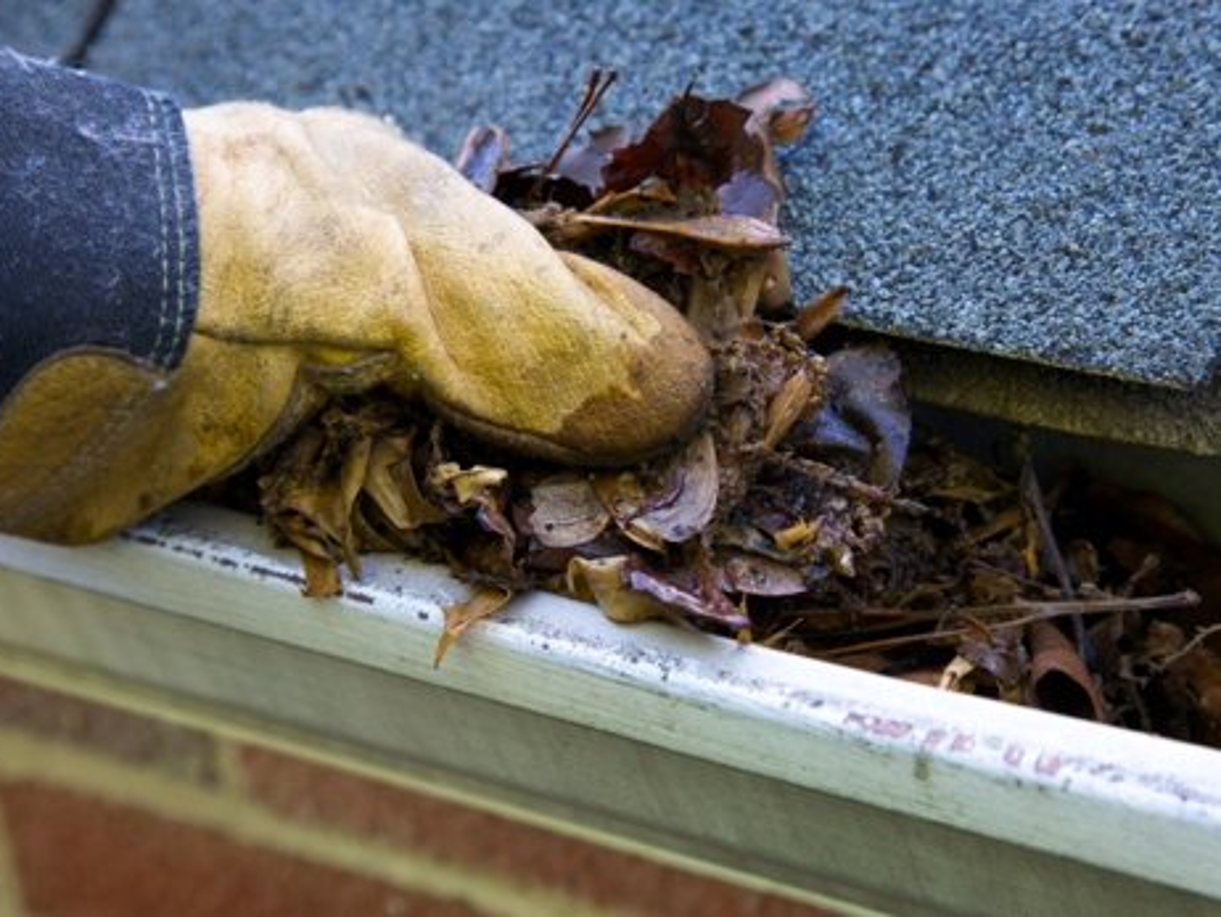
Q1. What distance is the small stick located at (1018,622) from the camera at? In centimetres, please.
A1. 50.8 centimetres

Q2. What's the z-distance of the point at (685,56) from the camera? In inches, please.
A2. 23.0 inches

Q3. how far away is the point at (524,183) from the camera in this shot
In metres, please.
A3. 0.559 metres

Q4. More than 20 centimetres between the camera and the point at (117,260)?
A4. yes

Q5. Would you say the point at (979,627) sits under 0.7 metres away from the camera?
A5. yes

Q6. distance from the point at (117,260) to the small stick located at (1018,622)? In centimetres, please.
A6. 24.1 centimetres

